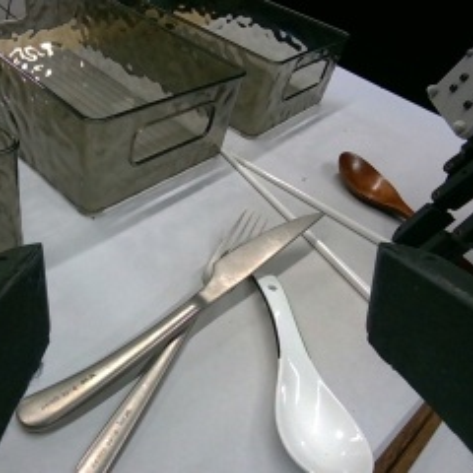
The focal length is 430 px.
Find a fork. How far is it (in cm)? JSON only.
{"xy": [119, 422], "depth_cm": 20.2}
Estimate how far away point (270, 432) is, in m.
0.21
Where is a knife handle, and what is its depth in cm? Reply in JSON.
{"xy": [52, 403], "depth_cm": 20.2}
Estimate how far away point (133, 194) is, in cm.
32.2
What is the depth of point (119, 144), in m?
0.28
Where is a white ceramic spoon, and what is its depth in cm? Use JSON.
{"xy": [322, 436], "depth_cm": 20.1}
